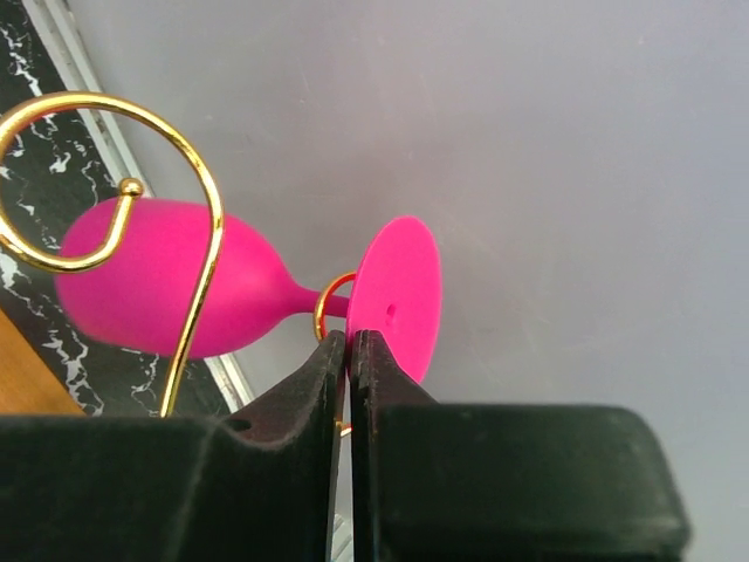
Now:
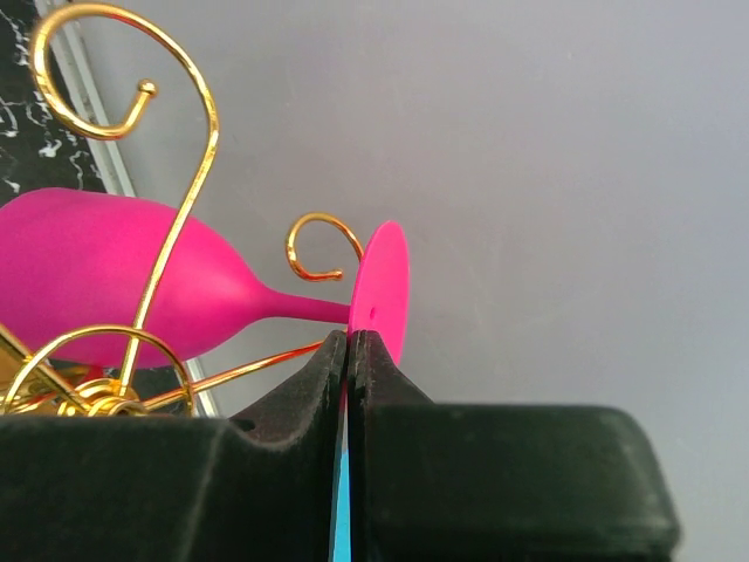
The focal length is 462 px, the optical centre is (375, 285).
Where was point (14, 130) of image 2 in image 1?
[21, 149]
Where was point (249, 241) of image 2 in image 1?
[274, 244]
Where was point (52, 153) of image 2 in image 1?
[62, 168]
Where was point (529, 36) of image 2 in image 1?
[582, 13]
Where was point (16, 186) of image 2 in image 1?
[31, 209]
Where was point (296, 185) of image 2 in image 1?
[318, 187]
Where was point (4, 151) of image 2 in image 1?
[13, 173]
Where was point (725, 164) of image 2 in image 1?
out of view
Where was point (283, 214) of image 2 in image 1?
[307, 217]
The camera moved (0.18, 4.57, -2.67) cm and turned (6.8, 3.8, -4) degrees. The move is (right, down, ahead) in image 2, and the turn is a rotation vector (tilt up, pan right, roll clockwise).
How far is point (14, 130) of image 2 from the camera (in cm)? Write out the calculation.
Match in image 1: (21, 149)
Lens distortion: small
Corrected for the turn = (21, 149) rotated by (-6.8, -3.8, 4) degrees = (-9, 176)
Shift in y = 176 − 130 = 46 px
Pixels from centre = 176 − 285 = -109 px
Depth = (focal length × move down − pixels from centre × move ahead) / shift = (462 × 4.57 − (-109) × (-2.67)) / 46 = (2111.34 − 291.03) / 46 = 1820.31 / 46 = 39.6 cm
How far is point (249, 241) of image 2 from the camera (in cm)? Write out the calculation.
Match in image 1: (274, 244)
Lens distortion: small
Corrected for the turn = (274, 244) rotated by (-6.8, -3.8, 4) degrees = (243, 291)
Shift in y = 291 − 241 = 50 px
Pixels from centre = 291 − 285 = 6 px
Depth = (focal length × move down − pixels from centre × move ahead) / shift = (462 × 4.57 − 6 × (-2.67)) / 50 = (2111.34 − (-16.02)) / 50 = 2127.36 / 50 = 42.5 cm
